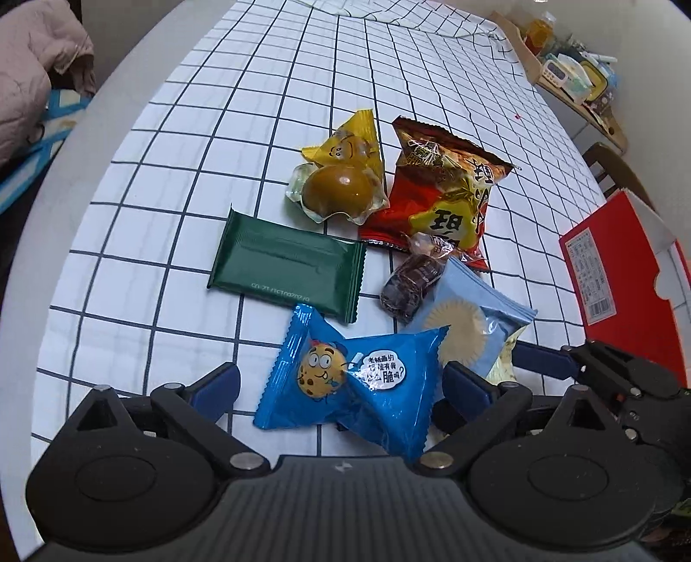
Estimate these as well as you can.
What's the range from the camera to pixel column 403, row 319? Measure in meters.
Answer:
That's 0.202 meters.
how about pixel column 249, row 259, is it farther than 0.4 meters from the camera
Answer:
no
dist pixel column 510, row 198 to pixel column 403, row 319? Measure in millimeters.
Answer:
Around 216 millimeters.
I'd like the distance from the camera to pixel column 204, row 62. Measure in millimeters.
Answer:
Roughly 256 millimeters from the viewpoint.
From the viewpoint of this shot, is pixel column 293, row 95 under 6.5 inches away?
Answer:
no
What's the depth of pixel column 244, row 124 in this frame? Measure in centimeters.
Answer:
23.3 centimeters or so.
